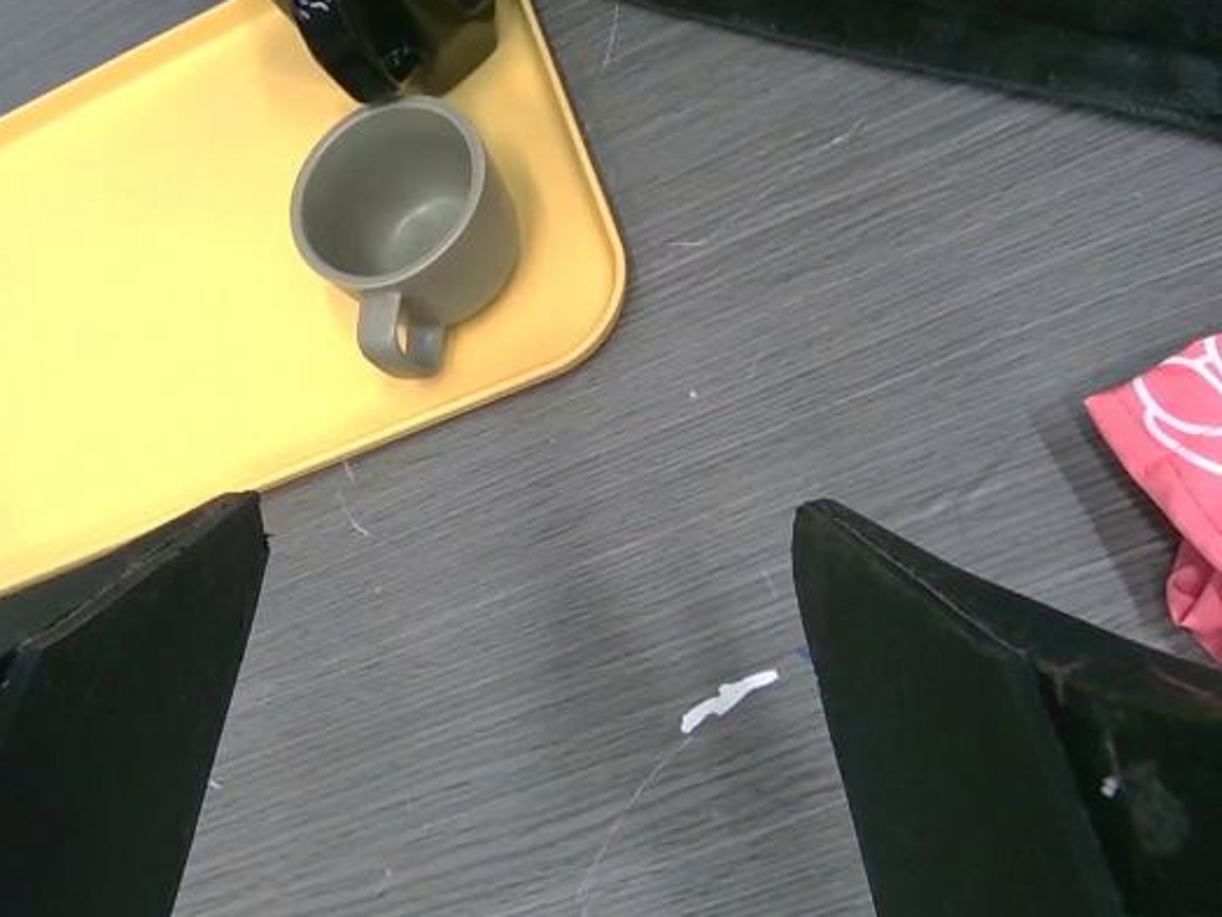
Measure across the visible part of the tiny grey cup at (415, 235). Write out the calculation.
Real size ≈ 7.5 cm
Edges: (343, 120), (467, 318)
Apparent size = √((467 − 343)² + (318 − 120)²) = 234 px
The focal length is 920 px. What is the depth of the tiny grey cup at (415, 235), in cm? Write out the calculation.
Distance = focal length × real size / apparent size = 920 × 7.5 / 234 = 29.5 cm
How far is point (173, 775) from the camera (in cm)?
11.4
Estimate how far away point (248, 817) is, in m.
0.29
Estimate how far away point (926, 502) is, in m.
0.26
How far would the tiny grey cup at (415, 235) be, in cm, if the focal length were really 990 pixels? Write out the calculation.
Distance = focal length × real size / apparent size = 990 × 7.5 / 234 = 31.7 cm
